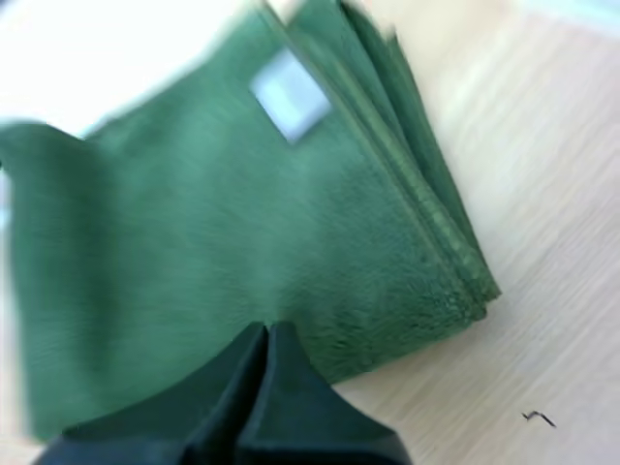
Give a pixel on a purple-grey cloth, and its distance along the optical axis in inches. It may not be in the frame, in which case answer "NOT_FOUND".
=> NOT_FOUND
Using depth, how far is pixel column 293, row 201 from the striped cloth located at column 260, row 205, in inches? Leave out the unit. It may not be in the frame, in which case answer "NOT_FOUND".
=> NOT_FOUND
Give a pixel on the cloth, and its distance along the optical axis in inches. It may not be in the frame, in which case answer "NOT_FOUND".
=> column 241, row 222, 6.4 in
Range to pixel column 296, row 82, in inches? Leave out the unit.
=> 6.3
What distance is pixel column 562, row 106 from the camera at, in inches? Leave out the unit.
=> 5.9
